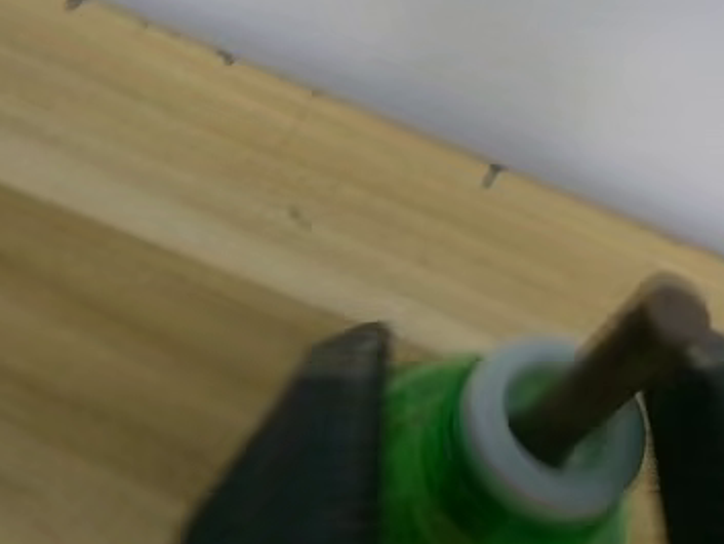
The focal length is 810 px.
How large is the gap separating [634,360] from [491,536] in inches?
1.08

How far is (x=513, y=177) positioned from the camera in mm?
176

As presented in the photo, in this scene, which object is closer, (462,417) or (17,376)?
(462,417)

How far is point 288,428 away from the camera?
7.4 centimetres

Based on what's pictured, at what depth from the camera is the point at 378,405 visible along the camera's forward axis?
77mm

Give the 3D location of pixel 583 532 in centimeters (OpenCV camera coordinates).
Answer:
(2.4, 2.9, 8.6)

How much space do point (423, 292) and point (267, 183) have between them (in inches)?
1.51

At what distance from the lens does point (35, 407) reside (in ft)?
0.415

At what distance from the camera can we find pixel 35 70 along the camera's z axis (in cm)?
16.6

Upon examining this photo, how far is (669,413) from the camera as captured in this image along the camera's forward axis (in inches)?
3.05

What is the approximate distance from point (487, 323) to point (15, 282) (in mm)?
83

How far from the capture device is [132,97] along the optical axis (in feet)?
0.550

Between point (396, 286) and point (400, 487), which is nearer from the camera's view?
point (400, 487)

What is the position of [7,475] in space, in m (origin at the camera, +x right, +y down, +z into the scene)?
(-0.050, 0.029, 0.119)

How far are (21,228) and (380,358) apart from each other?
3.48 inches

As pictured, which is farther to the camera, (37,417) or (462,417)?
(37,417)

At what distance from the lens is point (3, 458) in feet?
0.395

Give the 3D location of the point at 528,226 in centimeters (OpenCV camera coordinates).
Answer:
(3.6, -0.9, 16.9)

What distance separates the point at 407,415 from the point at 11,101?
109 mm

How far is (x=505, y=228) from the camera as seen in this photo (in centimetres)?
16.8
